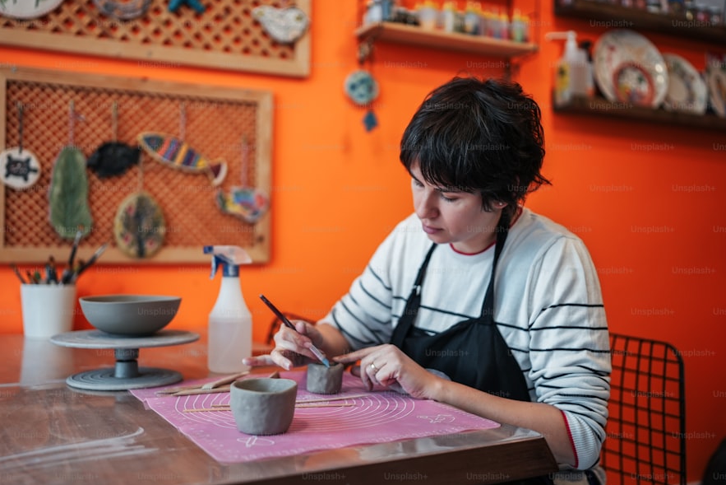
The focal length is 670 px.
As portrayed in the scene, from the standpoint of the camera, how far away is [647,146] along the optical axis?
3.27m

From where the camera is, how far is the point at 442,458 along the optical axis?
1.03 meters

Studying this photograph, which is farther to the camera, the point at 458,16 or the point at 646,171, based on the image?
the point at 646,171

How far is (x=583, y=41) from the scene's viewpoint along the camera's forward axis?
9.95 ft

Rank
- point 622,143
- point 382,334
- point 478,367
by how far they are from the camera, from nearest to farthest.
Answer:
point 478,367 < point 382,334 < point 622,143

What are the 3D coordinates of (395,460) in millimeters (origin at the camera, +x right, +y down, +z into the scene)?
(47, 322, 997)

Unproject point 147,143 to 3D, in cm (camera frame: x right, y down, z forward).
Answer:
(-74, -34, 233)

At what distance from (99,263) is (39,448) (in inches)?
52.0

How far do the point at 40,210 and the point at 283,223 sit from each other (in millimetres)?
829

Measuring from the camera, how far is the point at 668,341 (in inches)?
130

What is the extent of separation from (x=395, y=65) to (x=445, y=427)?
73.2 inches

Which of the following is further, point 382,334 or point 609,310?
point 609,310

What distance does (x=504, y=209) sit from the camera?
1.65 metres

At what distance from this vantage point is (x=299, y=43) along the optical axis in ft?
8.30

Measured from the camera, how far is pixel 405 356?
1.40 metres

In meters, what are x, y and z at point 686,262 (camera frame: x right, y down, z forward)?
(1.62, 0.10, 3.38)

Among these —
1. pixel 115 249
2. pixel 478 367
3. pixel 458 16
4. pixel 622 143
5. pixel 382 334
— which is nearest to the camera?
pixel 478 367

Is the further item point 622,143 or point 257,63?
point 622,143

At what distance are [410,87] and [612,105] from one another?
0.96 metres

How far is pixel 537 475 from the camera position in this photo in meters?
1.10

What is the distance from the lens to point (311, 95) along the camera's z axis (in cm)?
259

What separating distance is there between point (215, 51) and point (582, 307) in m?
1.62

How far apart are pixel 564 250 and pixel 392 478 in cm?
76
